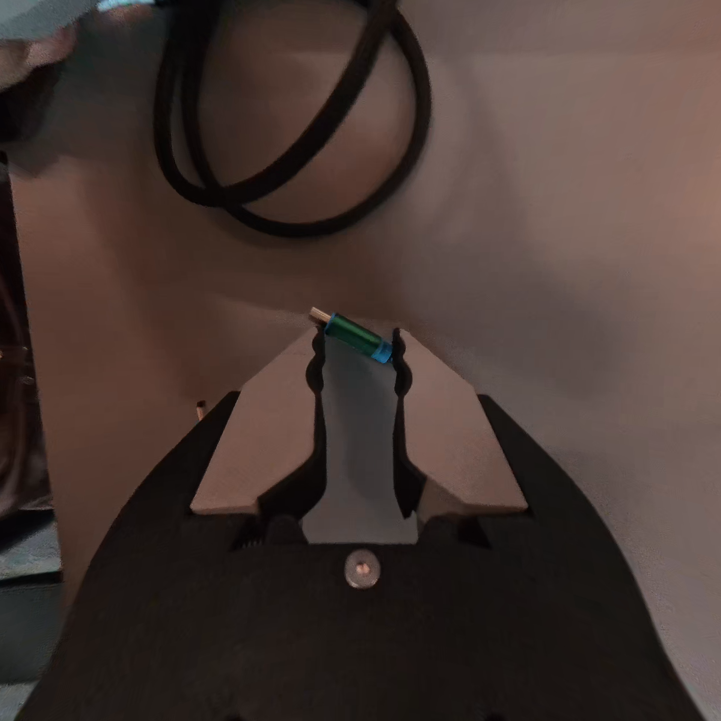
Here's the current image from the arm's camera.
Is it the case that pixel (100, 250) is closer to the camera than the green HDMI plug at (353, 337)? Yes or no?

No.

